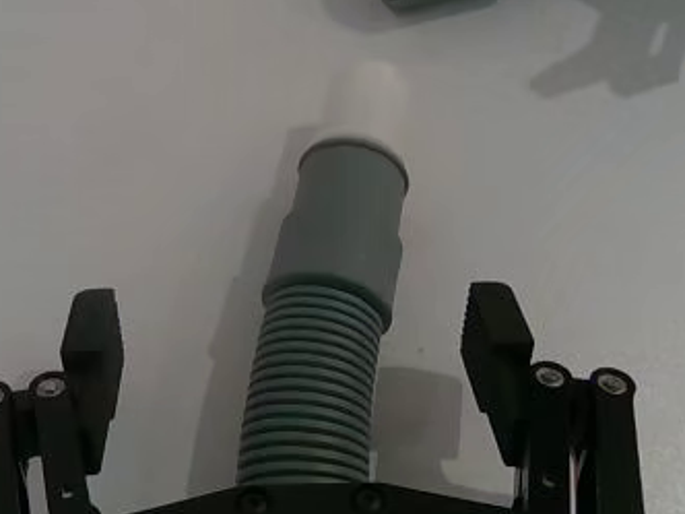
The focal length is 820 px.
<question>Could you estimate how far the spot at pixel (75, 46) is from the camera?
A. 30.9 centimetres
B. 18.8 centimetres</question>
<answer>B</answer>
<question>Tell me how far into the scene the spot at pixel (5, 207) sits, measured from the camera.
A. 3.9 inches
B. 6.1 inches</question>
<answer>B</answer>
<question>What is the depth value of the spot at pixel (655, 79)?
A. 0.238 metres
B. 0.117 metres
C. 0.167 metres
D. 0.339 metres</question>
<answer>A</answer>
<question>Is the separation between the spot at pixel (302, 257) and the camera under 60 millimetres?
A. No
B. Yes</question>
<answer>A</answer>
